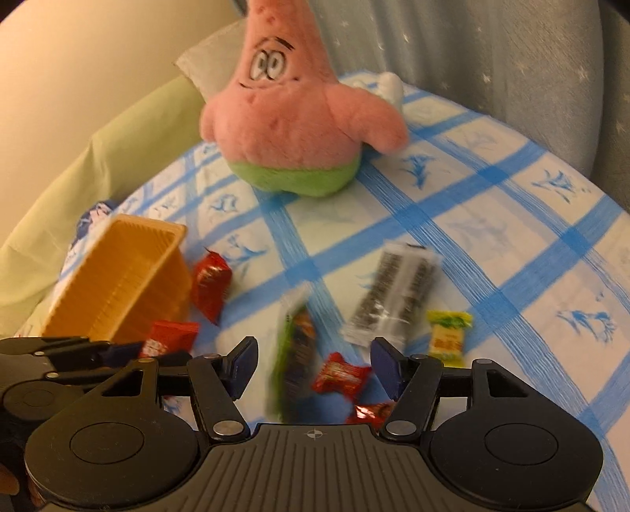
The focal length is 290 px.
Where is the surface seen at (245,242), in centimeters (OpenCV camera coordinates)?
(-7.4, -3.2, 31.2)

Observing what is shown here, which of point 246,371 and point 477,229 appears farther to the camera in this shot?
point 477,229

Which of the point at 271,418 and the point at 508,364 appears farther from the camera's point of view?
the point at 271,418

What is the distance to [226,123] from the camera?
251 millimetres

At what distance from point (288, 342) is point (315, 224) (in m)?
0.131

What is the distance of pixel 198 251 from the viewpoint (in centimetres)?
33.4

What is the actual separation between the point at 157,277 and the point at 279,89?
0.204 metres

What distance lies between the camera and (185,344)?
0.677ft

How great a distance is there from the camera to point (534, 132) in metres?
0.253

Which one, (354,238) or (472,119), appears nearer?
(354,238)

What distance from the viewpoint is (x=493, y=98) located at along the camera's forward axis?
1.184ft

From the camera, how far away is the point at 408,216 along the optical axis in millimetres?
259

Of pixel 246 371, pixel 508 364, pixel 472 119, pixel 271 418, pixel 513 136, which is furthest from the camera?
pixel 472 119

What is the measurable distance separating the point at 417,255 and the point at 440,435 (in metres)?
0.169

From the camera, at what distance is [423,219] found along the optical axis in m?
0.251

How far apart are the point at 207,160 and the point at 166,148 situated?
35.32 inches

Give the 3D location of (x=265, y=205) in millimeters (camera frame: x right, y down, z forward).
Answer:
(-58, -79, 340)

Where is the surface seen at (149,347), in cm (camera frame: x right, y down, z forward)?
(-12.3, 5.7, 19.1)

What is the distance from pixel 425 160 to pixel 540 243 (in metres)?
0.160

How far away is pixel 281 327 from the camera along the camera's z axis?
23.2 cm

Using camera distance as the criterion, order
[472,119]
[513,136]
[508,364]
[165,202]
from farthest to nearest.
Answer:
[165,202] > [472,119] > [513,136] > [508,364]

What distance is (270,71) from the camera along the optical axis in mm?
226

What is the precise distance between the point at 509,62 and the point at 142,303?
479 millimetres
